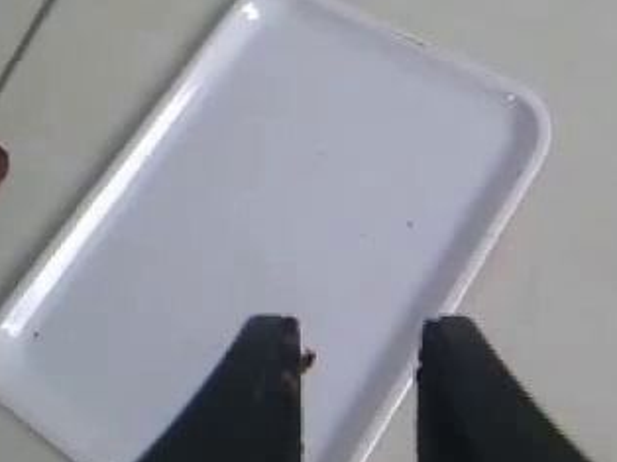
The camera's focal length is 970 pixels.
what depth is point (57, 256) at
Roughly 51.1 cm
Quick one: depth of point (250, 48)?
Roughly 53.6 cm
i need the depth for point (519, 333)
Roughly 44.8 cm
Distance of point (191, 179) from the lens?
Roughly 51.5 cm
